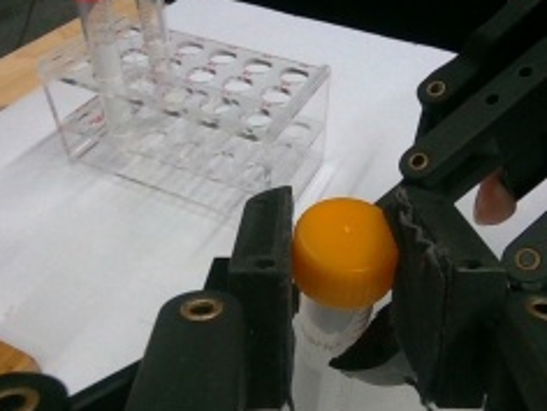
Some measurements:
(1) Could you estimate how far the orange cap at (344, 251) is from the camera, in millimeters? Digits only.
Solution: 100
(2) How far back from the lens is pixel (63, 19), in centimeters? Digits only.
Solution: 186.6
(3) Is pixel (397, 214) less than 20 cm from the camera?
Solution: Yes
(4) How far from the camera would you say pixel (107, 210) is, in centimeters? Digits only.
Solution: 31.4
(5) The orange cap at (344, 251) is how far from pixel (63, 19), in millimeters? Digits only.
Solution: 2048
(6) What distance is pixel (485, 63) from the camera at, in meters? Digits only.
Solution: 0.137
